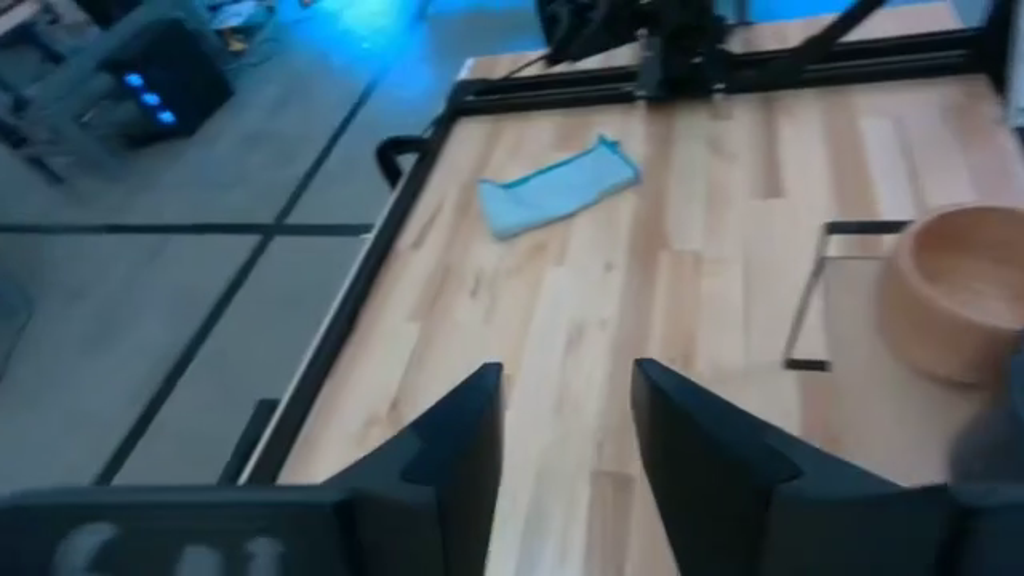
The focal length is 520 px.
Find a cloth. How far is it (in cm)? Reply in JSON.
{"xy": [524, 202], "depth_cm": 68.1}
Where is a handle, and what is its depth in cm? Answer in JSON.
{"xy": [396, 146], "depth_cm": 80.1}
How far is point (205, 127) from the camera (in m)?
2.965
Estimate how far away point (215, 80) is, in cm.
298.5
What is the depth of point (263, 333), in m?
1.819
